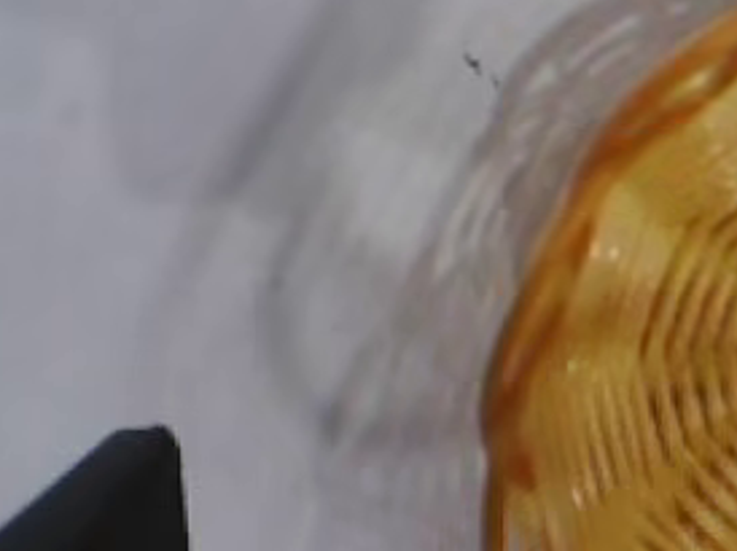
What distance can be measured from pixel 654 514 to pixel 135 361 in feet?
0.248

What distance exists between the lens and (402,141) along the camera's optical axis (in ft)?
0.629

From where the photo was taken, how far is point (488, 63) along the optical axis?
188mm

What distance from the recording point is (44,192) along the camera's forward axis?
19.3 centimetres

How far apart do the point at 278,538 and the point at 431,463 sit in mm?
24

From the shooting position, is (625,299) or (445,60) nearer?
(625,299)

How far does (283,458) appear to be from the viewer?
0.656 ft

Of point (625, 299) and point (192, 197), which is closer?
point (625, 299)

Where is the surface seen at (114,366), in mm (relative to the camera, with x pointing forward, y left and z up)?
(198, 35, -13)

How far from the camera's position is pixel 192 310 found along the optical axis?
0.197 meters

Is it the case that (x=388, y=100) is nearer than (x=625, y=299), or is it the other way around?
(x=625, y=299)

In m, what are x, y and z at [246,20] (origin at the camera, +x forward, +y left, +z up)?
(0.188, 0.016, 0.034)

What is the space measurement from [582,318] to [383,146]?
0.047 metres

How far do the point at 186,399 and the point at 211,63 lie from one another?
4.7 centimetres

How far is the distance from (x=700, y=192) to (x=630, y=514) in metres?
0.039

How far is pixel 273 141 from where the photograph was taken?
19.2cm

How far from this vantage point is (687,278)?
16.0 cm

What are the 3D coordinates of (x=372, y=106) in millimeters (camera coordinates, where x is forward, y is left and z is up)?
(191, -1, 23)

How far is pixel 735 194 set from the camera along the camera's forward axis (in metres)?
0.158

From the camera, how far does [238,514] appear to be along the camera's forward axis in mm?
201

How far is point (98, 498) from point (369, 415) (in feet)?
0.309
